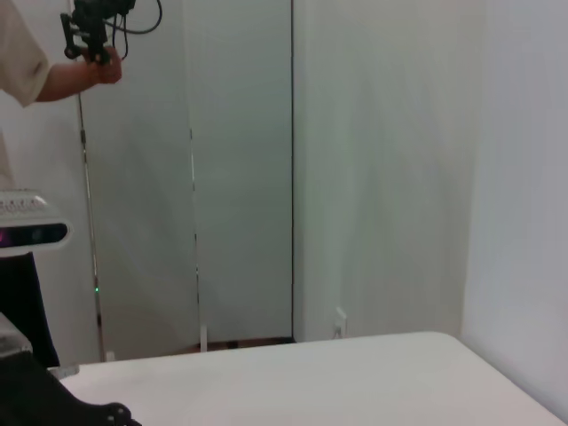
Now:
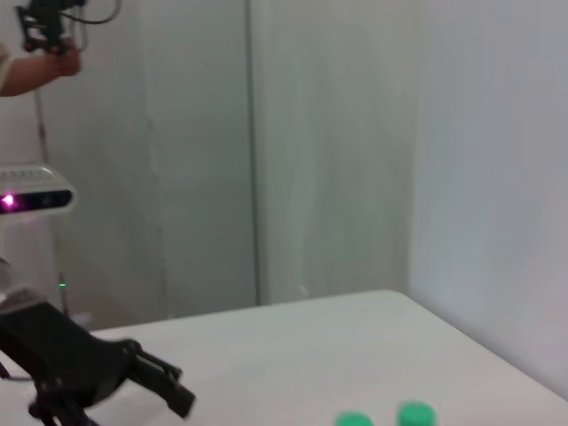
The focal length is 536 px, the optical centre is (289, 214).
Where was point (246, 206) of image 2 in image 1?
[284, 218]
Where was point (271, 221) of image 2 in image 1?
[309, 235]
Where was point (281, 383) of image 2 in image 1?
out of view
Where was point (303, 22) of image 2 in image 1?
[351, 29]
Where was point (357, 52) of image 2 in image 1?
[409, 62]
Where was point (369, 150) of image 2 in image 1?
[419, 169]
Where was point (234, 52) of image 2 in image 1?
[278, 60]
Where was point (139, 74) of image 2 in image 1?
[180, 81]
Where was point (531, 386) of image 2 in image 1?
out of view
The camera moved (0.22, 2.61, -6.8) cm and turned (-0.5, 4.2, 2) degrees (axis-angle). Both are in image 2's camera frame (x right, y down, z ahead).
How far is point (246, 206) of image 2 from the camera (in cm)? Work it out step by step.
Same point in image 1: (284, 218)
Lens distortion: small
Corrected for the turn = (284, 218) rotated by (0.5, -4.2, -2) degrees = (245, 214)
Shift in y = 214 - 206 = 8 px, too small to triangulate
Estimated depth: about 182.4 cm
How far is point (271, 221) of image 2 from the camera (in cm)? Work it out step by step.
Same point in image 1: (309, 235)
Lens distortion: small
Corrected for the turn = (309, 235) rotated by (0.5, -4.2, -2) degrees = (270, 230)
Shift in y = 230 - 221 = 9 px, too small to triangulate
Estimated depth: about 160.6 cm
